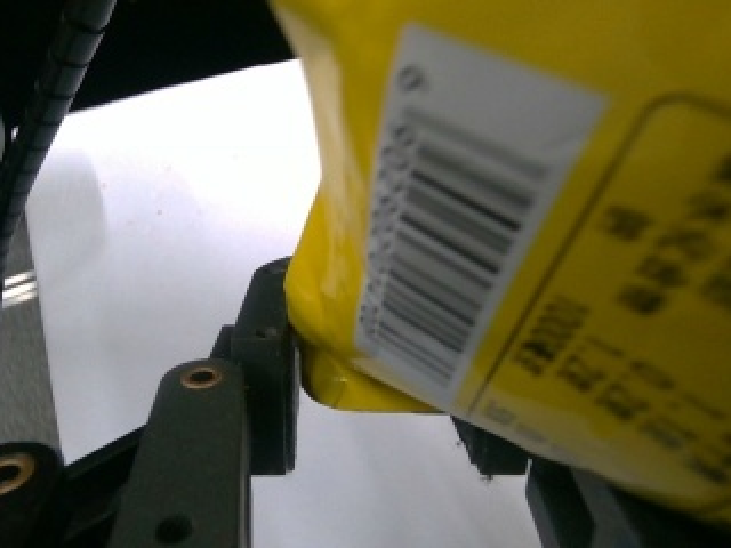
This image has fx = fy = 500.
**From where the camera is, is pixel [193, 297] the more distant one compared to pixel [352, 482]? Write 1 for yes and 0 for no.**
1

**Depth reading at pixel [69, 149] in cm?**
The range from the camera to pixel [69, 149] is 30.7 cm.

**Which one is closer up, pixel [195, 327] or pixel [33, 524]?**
Of pixel [195, 327] and pixel [33, 524], nearest the camera position is pixel [33, 524].

